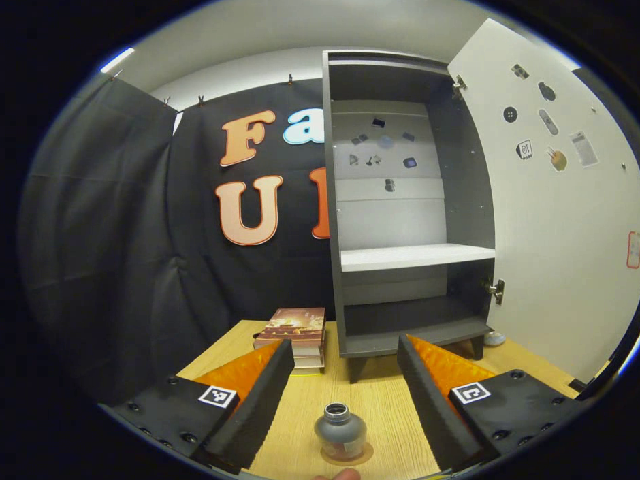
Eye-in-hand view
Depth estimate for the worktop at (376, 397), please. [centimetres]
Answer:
Estimated at 35.6 cm.
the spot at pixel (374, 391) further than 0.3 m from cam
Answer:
Yes.
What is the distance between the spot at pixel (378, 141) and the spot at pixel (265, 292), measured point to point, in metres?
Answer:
The distance is about 0.808 m.
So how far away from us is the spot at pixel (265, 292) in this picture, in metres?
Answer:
0.911 m from the camera.
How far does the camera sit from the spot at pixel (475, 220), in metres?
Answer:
0.462 m from the camera.
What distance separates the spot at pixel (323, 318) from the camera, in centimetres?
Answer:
63.3 cm or so.
